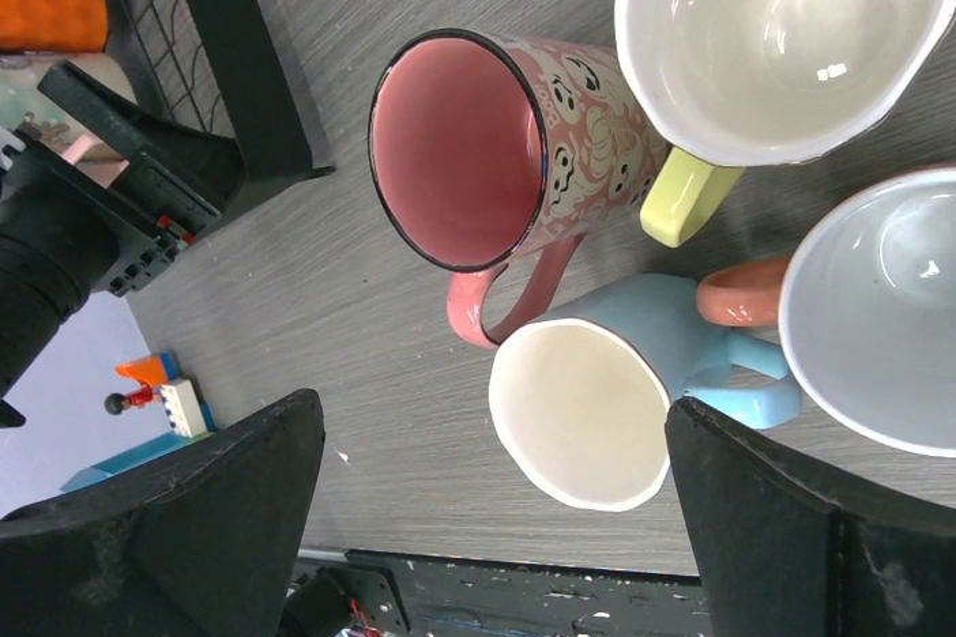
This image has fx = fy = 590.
[request] The gripper must shift which way to line up with the orange mug at (x=738, y=291), left or right? Tell me briefly.
[reply] Easy: right.
[request] Say whether the arm needs to shift left or right to align with the pink mug at (x=518, y=150). Tell me briefly.
[reply] I'm going with right.
